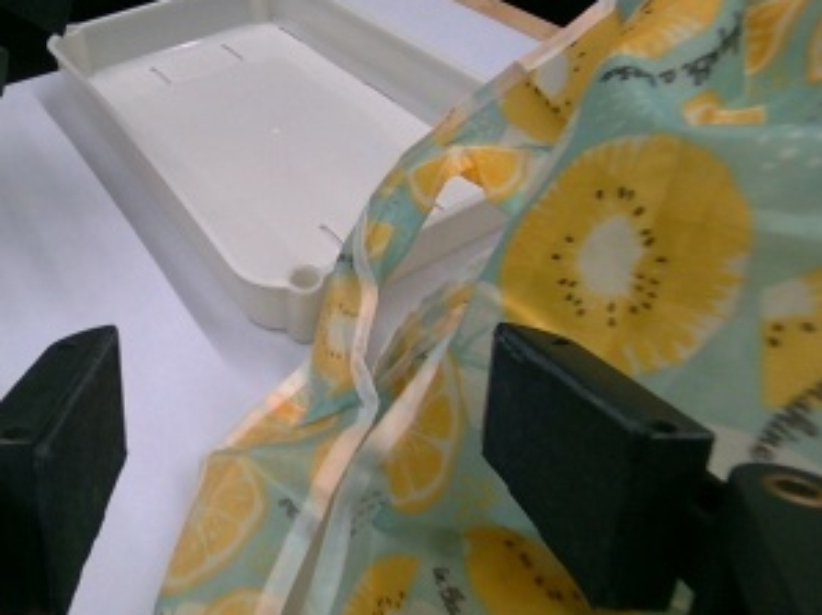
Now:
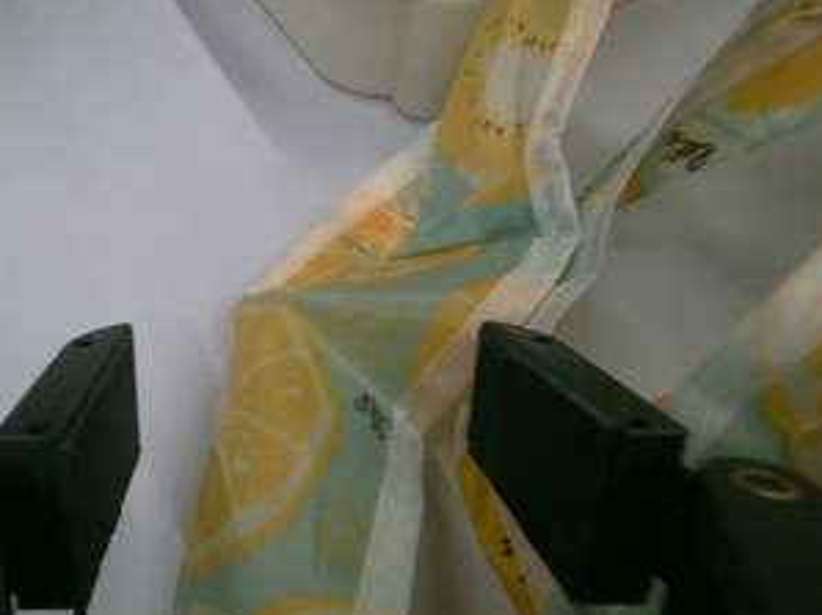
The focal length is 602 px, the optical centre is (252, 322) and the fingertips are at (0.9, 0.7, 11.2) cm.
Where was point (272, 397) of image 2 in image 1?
[231, 501]
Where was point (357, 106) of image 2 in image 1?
[269, 335]
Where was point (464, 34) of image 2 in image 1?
[315, 307]
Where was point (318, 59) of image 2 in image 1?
[247, 309]
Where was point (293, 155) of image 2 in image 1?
[235, 367]
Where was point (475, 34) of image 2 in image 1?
[321, 308]
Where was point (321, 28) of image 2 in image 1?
[245, 298]
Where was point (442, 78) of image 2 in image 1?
[310, 325]
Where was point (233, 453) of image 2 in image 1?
[208, 530]
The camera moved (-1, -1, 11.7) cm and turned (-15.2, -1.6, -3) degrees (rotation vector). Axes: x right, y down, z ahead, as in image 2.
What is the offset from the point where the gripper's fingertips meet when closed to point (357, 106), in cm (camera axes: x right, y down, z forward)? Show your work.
In image 1: (269, 335)
Lens distortion: small
Corrected for the turn = (269, 335) rotated by (15.2, 1.6, 3) degrees = (290, 174)
Parallax in y = 174 − 106 = 68 px
Pixels from centre = 174 − 322 = -148 px
Depth = (focal length × move down − pixels from centre × move ahead) ÷ parallax = (602 × (-1) − (-148) × 11.7) ÷ 68 = (-602 − (-1731.6)) ÷ 68 = 1129.6 ÷ 68 = 16.6 cm
Right of the camera = (x − centre x) × depth ÷ focal length = (357 − 252) × 16.6 ÷ 602 = 2.9 cm
Down from the camera = (y − centre y) × depth ÷ focal length = (106 − 322) × 16.6 ÷ 602 = -6.0 cm
From the fingertips = (right, down, depth) − fingertips = (2.9, -6.0, 16.6) − (0.9, 0.7, 11.2) = (2.0, -6.7, 5.4) cm
Between the fingers? no
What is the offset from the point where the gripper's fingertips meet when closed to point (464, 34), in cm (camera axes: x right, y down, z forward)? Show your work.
In image 1: (315, 307)
Lens distortion: small
Corrected for the turn = (315, 307) rotated by (15.2, 1.6, 3) degrees = (340, 146)
Parallax in x = 340 − 464 = -124 px
Pixels from centre = 340 − 252 = 88 px
Depth = (focal length × move right − pixels from centre × move ahead) ÷ parallax = (602 × (-1) − 88 × 11.7) ÷ (-124) = (-602 − 1029.6) ÷ (-124) = -1631.6 ÷ (-124) = 13.2 cm
Right of the camera = (x − centre x) × depth ÷ focal length = (464 − 252) × 13.2 ÷ 602 = 4.6 cm
Down from the camera = (y − centre y) × depth ÷ focal length = (34 − 322) × 13.2 ÷ 602 = -6.3 cm
From the fingertips = (right, down, depth) − fingertips = (4.6, -6.3, 13.2) − (0.9, 0.7, 11.2) = (3.7, -7.0, 2.0) cm
Between the fingers? no
